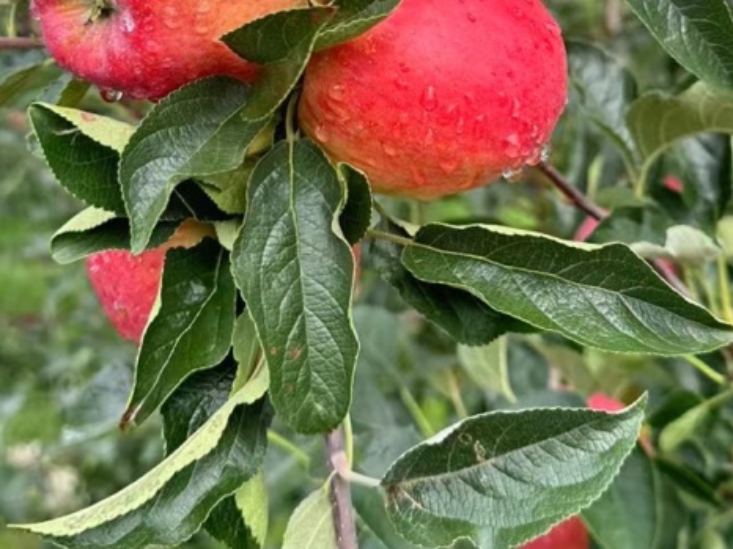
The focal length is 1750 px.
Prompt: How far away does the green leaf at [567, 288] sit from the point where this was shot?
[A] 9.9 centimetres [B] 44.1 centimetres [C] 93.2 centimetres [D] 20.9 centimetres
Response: [B]

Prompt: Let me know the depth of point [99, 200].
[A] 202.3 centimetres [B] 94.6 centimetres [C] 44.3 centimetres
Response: [C]

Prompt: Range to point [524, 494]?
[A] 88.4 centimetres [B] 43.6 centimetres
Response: [B]

